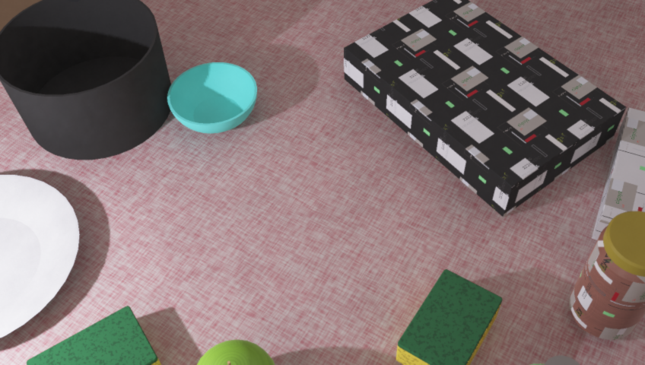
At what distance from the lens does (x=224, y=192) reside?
2.779 ft

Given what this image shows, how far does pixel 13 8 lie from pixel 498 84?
2039mm

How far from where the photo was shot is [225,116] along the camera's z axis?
0.920 metres

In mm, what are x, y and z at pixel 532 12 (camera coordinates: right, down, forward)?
(311, -252, 1038)

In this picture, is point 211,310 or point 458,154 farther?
point 458,154

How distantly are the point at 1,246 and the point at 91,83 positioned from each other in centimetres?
27.2

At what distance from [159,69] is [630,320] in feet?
1.986

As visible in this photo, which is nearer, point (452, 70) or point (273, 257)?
point (273, 257)

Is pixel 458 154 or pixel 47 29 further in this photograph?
pixel 47 29

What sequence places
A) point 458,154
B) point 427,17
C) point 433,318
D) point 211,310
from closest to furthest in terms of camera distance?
point 433,318 < point 211,310 < point 458,154 < point 427,17

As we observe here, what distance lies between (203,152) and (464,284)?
1.220 feet

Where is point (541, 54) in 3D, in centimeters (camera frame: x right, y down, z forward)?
(28.1, -16.4, 89.6)

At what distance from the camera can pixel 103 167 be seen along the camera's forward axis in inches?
34.55

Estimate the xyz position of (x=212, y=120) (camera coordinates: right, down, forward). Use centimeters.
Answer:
(-14.4, -8.1, 91.6)

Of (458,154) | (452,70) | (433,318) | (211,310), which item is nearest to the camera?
(433,318)

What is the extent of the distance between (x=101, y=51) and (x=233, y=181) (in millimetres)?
307

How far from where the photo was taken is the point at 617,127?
0.861 m

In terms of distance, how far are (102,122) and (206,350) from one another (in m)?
0.309

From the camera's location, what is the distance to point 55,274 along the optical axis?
2.502 ft

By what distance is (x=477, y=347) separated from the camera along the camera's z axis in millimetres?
688

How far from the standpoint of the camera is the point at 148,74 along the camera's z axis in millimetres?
849

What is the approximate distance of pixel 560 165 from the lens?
0.821 meters

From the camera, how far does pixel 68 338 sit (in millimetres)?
700
